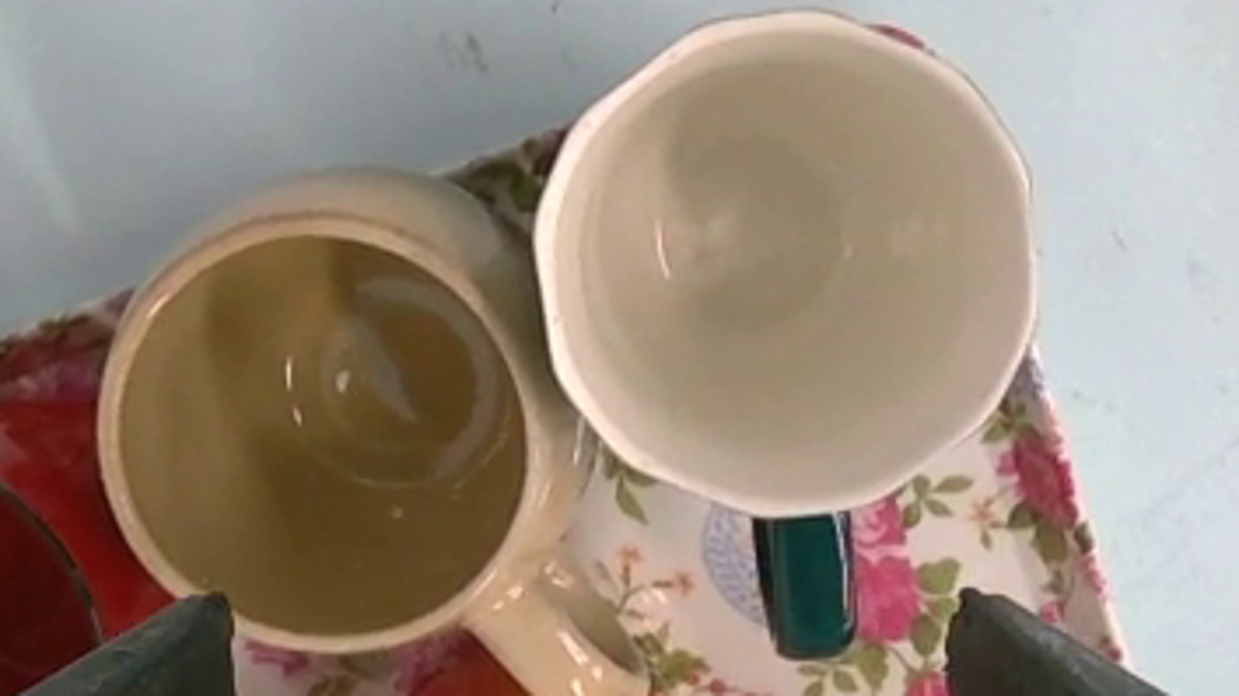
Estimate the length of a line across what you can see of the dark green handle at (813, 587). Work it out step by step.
Real size ≈ 1.7 cm
Endpoints: (760, 591), (851, 585)
Apparent size = √((851 − 760)² + (591 − 585)²) = 91 px
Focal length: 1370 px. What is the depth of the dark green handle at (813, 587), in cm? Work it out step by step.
Distance from the camera = focal length × real size / apparent size = 1370 × 1.7 / 91 = 25.6 cm
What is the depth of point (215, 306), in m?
0.276
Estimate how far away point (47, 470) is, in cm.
27.9
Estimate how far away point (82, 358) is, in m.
0.345
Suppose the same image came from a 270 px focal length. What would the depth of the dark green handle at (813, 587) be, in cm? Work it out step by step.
Distance from the camera = focal length × real size / apparent size = 270 × 1.7 / 91 = 5.0 cm
